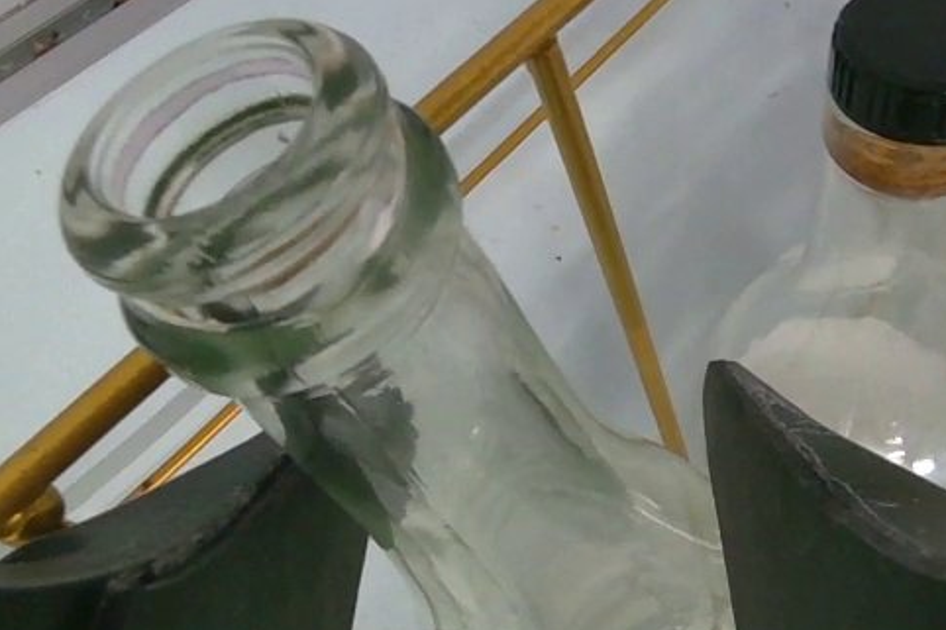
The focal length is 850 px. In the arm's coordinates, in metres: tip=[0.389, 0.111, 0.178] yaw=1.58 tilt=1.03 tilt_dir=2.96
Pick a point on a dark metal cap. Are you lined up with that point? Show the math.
Dark metal cap: at (937, 38)
Spot straight below the gripper: (409, 381)
Offset right in the picture ≈ 0.038 m
Offset up in the picture ≈ 0.046 m
Picture right, in the arm's axes = (cos(yaw), sin(yaw)) = (cos(1.58), sin(1.58)) = (-0.009, 1.000)
Picture up, in the arm's axes = (-sin(yaw), cos(yaw)) = (-1.000, -0.009)
Move = offset right × picture right + offset up × picture up = 0.038 × (-0.009, 1.000) + 0.046 × (-1.000, -0.009) = (-0.046, 0.038) m
New position = tip + move = (0.389, 0.111) + (-0.046, 0.038) = (0.343, 0.149) m
Distance to move = √((-0.046)² + 0.038²) = 0.060 m
Lined up (within 0.02 m)? 0.060 ≥ 0.02, so no
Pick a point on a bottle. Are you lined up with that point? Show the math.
Bottle: at (262, 199)
Spot straight below the gripper: (409, 381)
Offset right in the picture ≈ -0.046 m
Offset up in the picture ≈ 0.014 m
Picture right, in the arm's axes = (cos(yaw), sin(yaw)) = (cos(1.58), sin(1.58)) = (-0.009, 1.000)
Picture up, in the arm's axes = (-sin(yaw), cos(yaw)) = (-1.000, -0.009)
Move = offset right × picture right + offset up × picture up = -0.046 × (-0.009, 1.000) + 0.014 × (-1.000, -0.009) = (-0.014, -0.046) m
New position = tip + move = (0.389, 0.111) + (-0.014, -0.046) = (0.375, 0.065) m
Distance to move = √((-0.014)² + (-0.046)²) = 0.048 m
Lined up (within 0.02 m)? 0.048 ≥ 0.02, so no
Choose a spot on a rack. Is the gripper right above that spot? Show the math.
Rack: at (6, 509)
Spot straight below the gripper: (409, 381)
Offset right in the picture ≈ -0.070 m
Offset up in the picture ≈ -0.012 m
Picture right, in the arm's axes = (cos(yaw), sin(yaw)) = (cos(1.58), sin(1.58)) = (-0.009, 1.000)
Picture up, in the arm's axes = (-sin(yaw), cos(yaw)) = (-1.000, -0.009)
Move = offset right × picture right + offset up × picture up = -0.070 × (-0.009, 1.000) + (-0.012) × (-1.000, -0.009) = (0.013, -0.070) m
New position = tip + move = (0.389, 0.111) + (0.013, -0.070) = (0.402, 0.041) m
Distance to move = √(0.013² + (-0.070)²) = 0.071 m
Lined up (within 0.02 m)? 0.071 ≥ 0.02, so no
